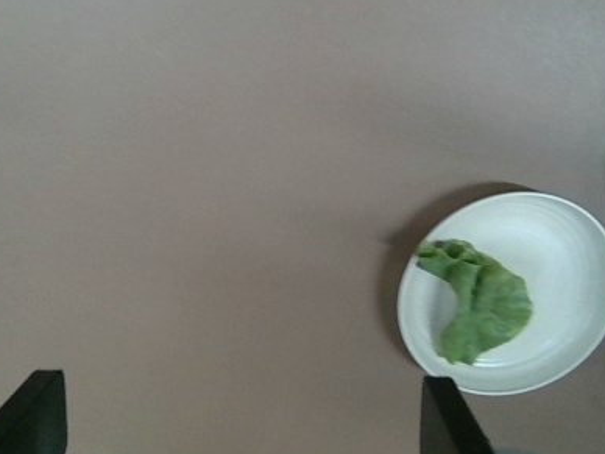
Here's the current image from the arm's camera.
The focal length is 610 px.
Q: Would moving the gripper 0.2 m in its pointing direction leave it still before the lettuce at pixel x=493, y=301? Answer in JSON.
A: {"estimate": true}
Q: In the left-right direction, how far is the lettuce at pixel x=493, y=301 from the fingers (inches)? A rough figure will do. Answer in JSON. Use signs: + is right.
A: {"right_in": 8}
